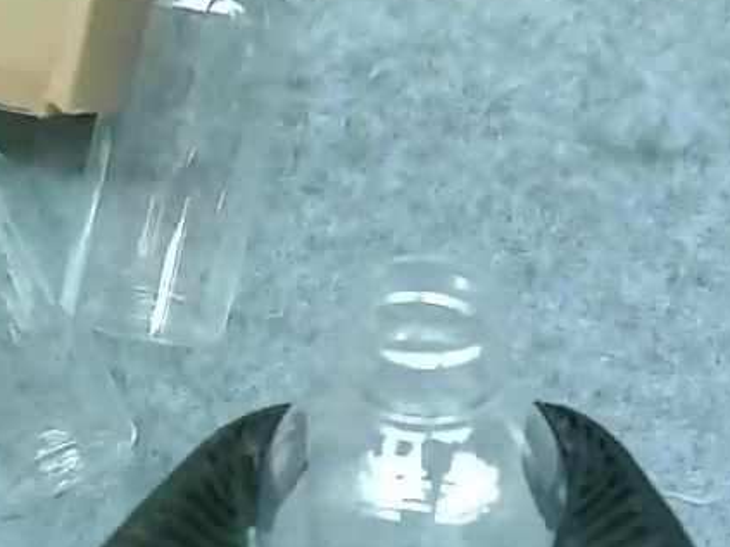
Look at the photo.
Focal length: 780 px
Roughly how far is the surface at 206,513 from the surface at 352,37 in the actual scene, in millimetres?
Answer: Approximately 152 millimetres.
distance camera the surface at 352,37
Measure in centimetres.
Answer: It's about 21.7 centimetres away.
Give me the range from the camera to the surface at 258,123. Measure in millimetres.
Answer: The depth is 223 millimetres.
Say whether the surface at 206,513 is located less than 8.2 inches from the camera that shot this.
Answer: yes
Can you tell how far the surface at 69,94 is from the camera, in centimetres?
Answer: Approximately 18.2 centimetres.
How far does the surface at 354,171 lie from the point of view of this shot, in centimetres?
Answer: That's 22.4 centimetres.
